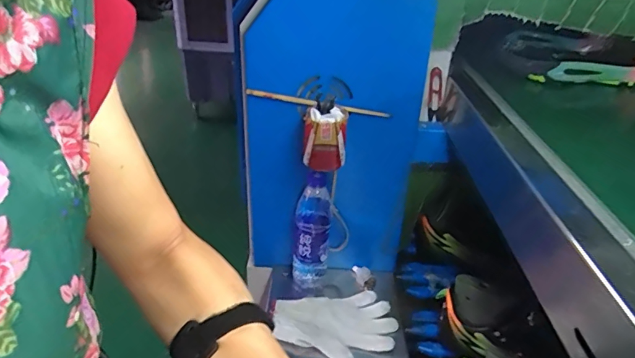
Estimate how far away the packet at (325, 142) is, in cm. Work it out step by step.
Opposite edges: (333, 107), (333, 171)
True size ≈ 10.1 cm
Apparent size = 171 − 107 = 64 px
Focal length ≈ 450 px
Distance = focal length × true size ÷ apparent size = 450 × 10.1 ÷ 64 = 71.0 cm
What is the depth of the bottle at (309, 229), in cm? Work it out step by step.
Opposite edges: (315, 171), (309, 287)
True size ≈ 20.8 cm
Apparent size = √((315 − 309)² + (287 − 171)²) = 116 px
Distance = focal length × true size ÷ apparent size = 450 × 20.8 ÷ 116 = 80.7 cm
